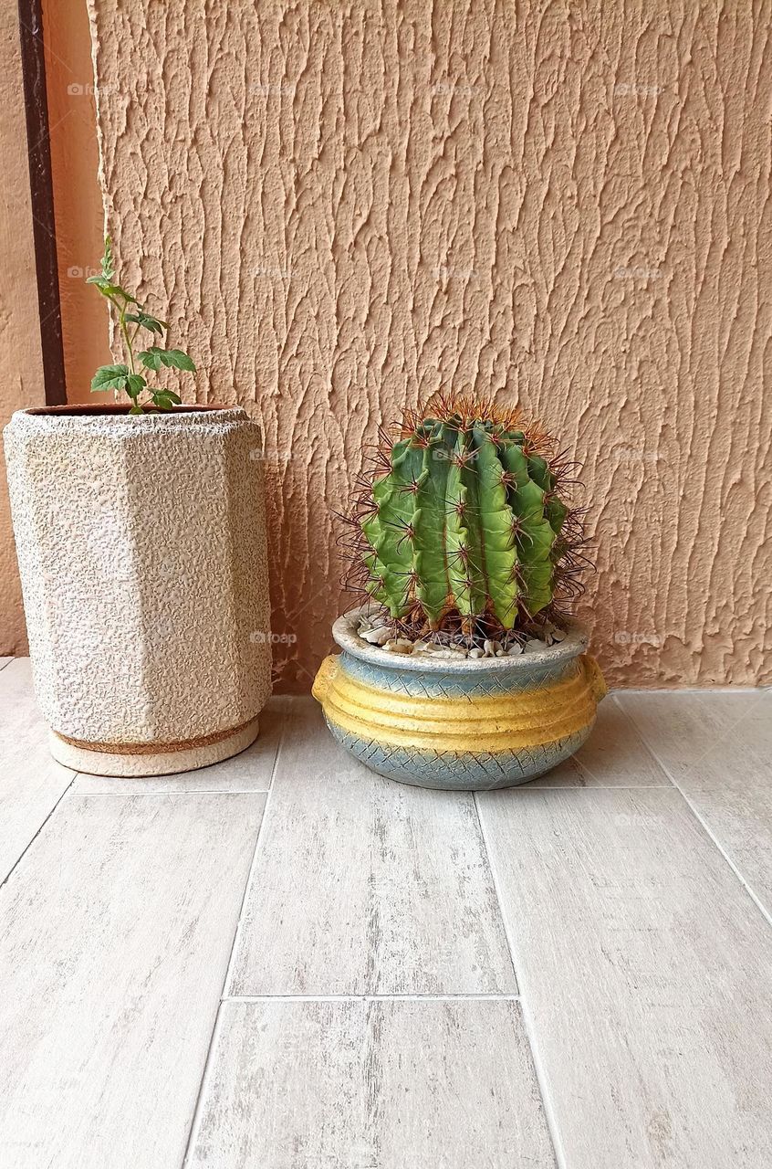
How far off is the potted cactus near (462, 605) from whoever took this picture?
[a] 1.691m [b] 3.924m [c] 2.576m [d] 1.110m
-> d
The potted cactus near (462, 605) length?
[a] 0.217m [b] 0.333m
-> b
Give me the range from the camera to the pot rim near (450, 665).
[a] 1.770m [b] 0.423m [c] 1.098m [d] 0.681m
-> c
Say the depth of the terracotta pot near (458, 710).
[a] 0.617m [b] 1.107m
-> b
